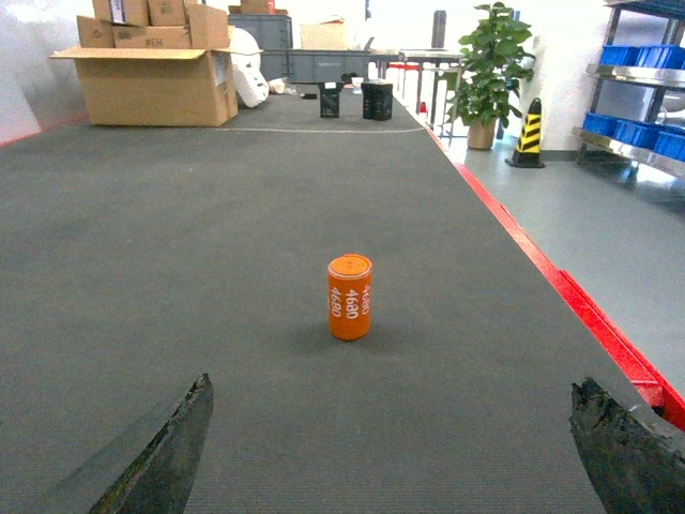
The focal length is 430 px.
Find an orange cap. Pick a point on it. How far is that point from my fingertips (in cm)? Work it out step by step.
Where the fingertips would meet: pixel (386, 362), depth ~ 10.1 cm
Orange cap: pixel (350, 297), depth ~ 43.0 cm
Ahead = object depth - fingertip depth = 43.0 - 10.1 = 32.9 cm
Right of the fingertips ~ -0.7 cm
Down from the fingertips ~ 0.9 cm
Straight-line distance = sqrt(ahead**2 + right**2 + down**2) = sqrt(32.9**2 + (-0.7)**2 + 0.9**2) = 32.9 cm
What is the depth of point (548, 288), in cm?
56.0
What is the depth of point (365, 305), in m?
0.446
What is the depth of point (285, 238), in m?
0.696
